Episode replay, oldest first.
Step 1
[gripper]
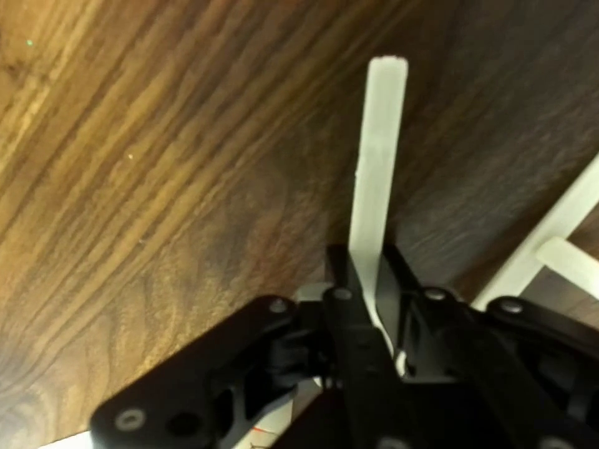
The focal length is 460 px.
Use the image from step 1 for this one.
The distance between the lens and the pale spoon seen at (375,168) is 14.7 centimeters.
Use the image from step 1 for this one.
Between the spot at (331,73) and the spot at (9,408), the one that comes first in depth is the spot at (331,73).
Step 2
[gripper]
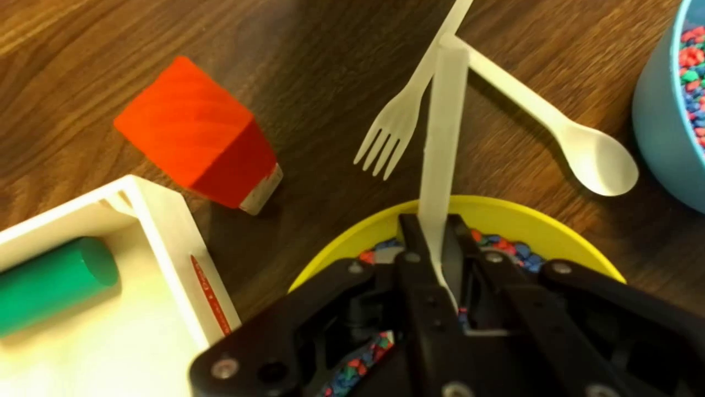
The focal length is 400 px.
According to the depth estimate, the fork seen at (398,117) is 24.1 centimeters from the camera.
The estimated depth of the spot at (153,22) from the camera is 24.1 centimeters.
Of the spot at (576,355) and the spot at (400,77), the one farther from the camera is the spot at (400,77).
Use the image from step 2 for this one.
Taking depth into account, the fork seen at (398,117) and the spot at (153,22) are 15.6 centimeters apart.
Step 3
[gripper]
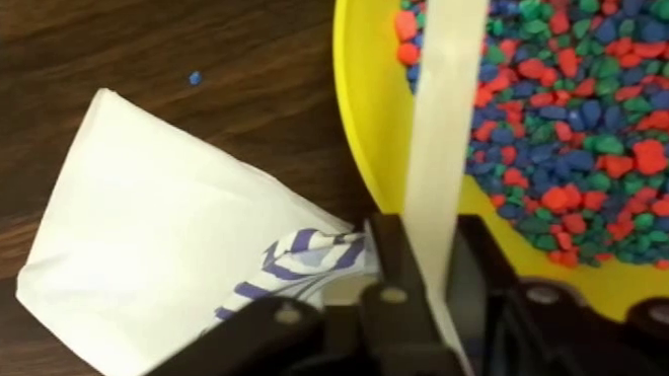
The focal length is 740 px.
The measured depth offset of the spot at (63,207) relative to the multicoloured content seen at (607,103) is 6.0 centimeters.
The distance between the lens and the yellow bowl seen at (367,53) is 21.9 centimeters.
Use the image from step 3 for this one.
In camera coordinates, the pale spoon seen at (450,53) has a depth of 14.6 centimeters.
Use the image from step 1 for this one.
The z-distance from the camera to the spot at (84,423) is 26.1 centimeters.
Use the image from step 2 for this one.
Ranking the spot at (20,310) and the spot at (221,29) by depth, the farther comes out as the spot at (221,29).
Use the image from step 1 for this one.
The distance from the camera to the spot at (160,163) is 15.6 centimeters.
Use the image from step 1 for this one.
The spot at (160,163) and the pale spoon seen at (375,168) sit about 7.3 centimeters from each other.
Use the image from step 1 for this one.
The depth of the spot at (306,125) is 14.5 centimeters.
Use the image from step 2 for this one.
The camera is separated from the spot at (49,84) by 23.1 centimeters.
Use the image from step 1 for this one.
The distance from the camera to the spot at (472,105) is 13.8 centimeters.
